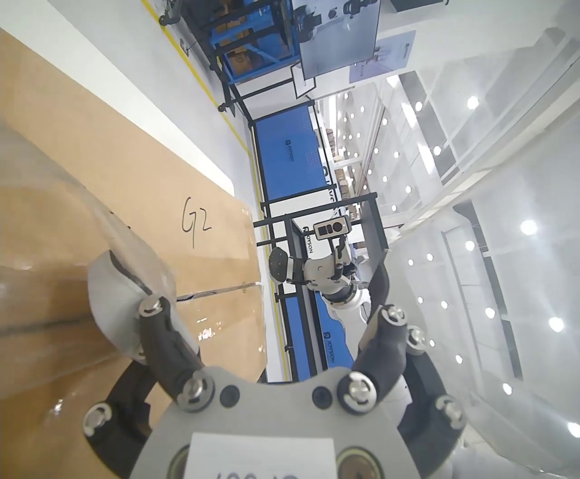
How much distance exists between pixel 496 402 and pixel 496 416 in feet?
0.78

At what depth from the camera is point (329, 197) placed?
313.3 cm

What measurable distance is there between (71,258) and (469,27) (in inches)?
181.70

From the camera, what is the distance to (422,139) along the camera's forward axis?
412.6cm

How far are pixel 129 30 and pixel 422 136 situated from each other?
4.82m

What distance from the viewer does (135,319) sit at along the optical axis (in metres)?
0.08

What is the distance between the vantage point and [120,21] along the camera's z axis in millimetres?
1170

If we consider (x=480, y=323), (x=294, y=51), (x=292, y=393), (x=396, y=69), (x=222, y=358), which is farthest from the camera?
(x=480, y=323)

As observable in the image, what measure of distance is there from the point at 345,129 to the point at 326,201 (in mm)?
2753

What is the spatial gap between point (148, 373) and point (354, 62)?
3.32m

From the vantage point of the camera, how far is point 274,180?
10.918 ft

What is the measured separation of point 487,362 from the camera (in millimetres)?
3692

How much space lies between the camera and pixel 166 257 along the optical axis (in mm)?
145

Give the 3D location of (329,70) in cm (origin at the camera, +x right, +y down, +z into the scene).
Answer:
(61.2, -202.6, 246.5)

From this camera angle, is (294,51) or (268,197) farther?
(268,197)

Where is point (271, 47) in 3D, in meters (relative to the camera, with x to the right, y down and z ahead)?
(-0.068, -2.404, 2.556)

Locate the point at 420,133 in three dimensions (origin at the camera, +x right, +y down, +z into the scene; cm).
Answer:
(281.8, -215.4, 411.2)

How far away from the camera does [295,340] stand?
2.92 m

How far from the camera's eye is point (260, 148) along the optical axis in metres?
3.47

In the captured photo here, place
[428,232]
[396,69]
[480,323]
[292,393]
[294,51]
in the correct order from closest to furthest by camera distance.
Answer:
[292,393] → [294,51] → [396,69] → [480,323] → [428,232]

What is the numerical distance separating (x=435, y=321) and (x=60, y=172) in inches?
247.41

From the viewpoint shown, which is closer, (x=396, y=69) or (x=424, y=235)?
(x=396, y=69)

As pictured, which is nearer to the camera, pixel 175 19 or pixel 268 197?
pixel 175 19
